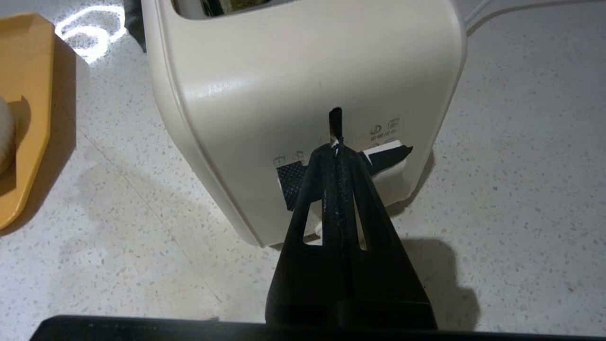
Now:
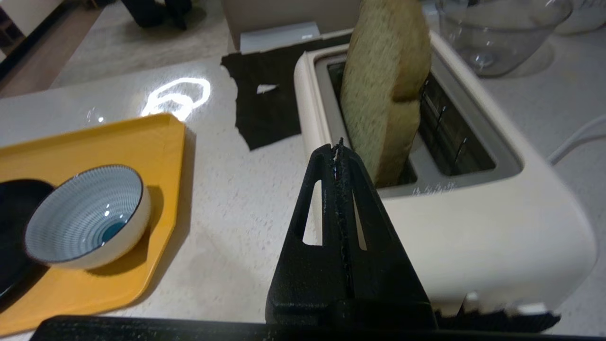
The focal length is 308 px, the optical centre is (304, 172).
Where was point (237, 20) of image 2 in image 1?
out of view
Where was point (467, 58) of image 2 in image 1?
out of view
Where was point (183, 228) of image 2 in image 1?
[66, 142]
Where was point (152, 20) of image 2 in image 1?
out of view
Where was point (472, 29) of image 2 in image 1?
out of view
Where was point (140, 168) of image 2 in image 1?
[3, 83]
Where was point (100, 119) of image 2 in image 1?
out of view
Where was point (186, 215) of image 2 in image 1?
[69, 129]
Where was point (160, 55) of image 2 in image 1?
out of view
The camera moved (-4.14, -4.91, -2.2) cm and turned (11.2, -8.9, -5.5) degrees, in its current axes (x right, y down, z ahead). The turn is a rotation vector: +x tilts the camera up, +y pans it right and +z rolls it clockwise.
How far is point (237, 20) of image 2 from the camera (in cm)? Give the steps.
In image 1: out of view, so can't triangulate
Depth by eye ≈ 184.7 cm
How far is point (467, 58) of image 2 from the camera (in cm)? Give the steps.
In image 1: out of view, so can't triangulate
Depth by eye ≈ 45.4 cm
